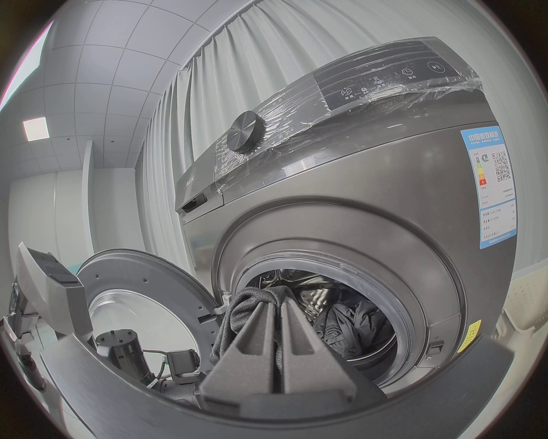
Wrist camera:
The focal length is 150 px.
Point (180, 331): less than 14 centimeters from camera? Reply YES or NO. NO
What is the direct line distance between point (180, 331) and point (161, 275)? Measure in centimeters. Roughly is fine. 13 centimeters
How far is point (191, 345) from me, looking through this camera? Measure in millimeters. 241 millimeters
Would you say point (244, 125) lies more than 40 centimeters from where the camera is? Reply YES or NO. NO
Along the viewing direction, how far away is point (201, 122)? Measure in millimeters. 1055 millimeters
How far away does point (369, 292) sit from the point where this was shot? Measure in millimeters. 133 millimeters
